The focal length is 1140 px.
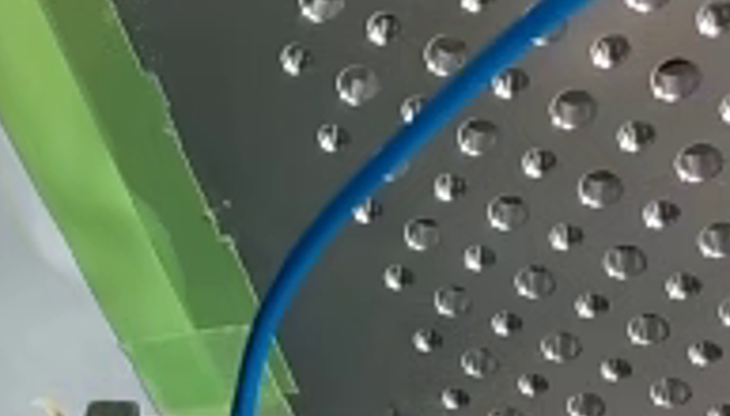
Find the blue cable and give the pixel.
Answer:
(497, 62)

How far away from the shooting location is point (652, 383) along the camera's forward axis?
0.925 ft

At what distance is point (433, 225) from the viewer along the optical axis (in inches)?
10.57

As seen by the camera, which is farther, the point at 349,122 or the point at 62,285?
the point at 62,285

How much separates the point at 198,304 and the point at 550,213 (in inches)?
3.62

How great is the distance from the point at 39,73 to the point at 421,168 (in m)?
0.09

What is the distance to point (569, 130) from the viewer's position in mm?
249

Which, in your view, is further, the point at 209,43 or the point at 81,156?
the point at 81,156

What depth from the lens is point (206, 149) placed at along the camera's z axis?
10.42 inches

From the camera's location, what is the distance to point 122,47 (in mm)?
254

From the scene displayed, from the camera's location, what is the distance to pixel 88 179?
275mm

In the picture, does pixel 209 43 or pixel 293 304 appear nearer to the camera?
pixel 209 43

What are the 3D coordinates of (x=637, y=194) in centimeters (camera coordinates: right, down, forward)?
(5.8, -0.2, 25.5)

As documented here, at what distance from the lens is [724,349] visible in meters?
0.27

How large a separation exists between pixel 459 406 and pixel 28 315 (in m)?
0.12

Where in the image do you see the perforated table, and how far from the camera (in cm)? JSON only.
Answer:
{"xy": [728, 330], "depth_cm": 27.0}

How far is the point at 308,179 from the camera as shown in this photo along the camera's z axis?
0.27 m

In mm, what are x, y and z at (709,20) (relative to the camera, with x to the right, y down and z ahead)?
(66, -36, 234)

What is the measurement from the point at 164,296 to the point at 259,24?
8.2 centimetres
